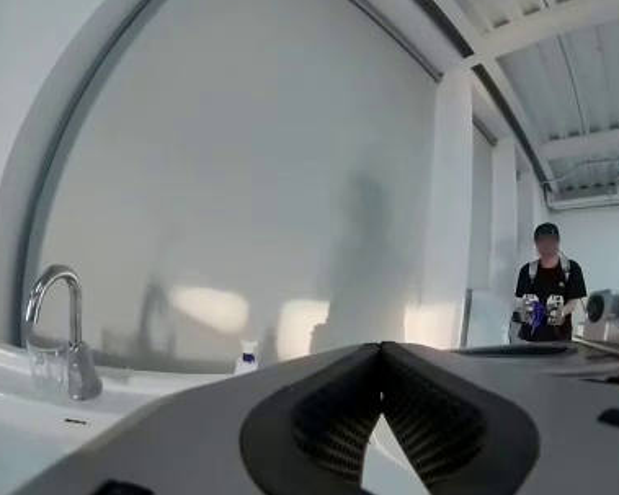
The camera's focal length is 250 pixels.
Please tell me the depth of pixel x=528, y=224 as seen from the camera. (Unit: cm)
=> 200.2 cm
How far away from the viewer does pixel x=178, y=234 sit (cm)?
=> 67.8 cm
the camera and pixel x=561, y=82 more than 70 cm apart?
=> yes
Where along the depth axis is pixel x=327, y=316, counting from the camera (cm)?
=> 90.4 cm
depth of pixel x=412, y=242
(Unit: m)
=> 1.161 m
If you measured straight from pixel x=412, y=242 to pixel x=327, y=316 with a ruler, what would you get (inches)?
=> 23.2 in
